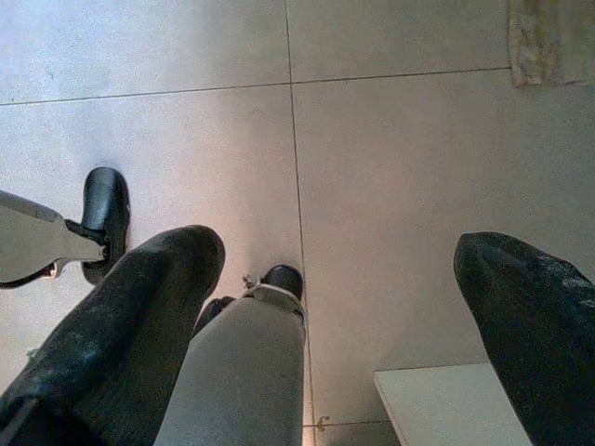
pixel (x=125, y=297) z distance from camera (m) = 0.062
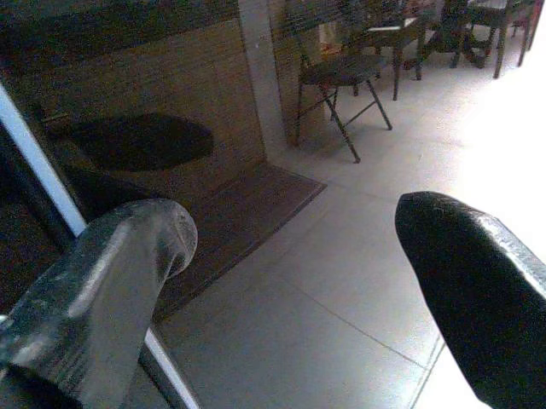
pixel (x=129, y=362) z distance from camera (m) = 0.071
